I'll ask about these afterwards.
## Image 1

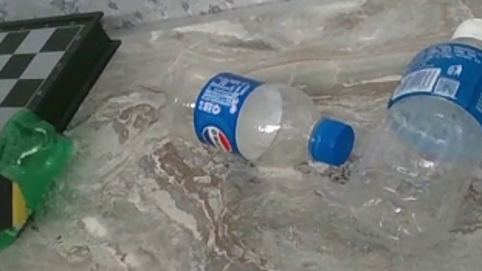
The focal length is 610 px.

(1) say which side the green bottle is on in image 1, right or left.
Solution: Left.
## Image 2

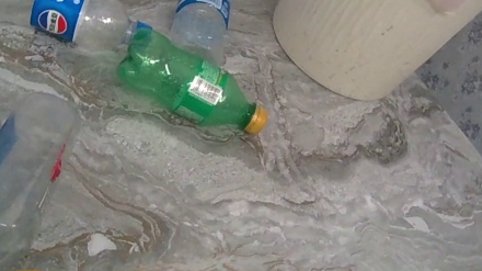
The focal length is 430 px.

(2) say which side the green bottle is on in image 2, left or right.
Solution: Left.
